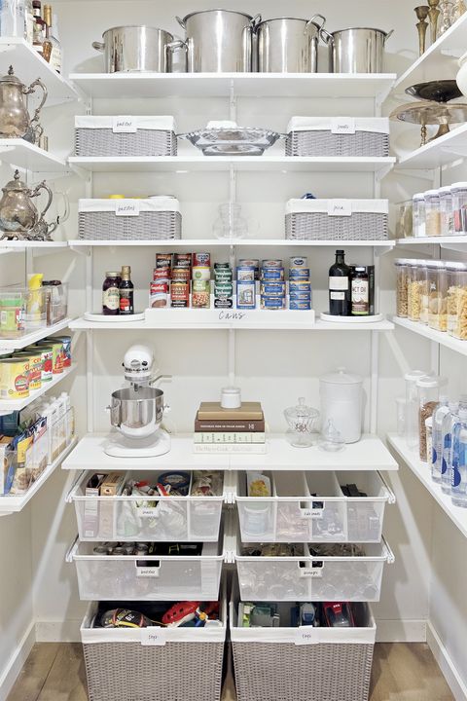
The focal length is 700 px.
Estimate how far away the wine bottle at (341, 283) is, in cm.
258.8
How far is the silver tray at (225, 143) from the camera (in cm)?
249.8
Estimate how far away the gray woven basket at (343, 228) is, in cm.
251.2
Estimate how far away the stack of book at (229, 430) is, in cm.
251.0
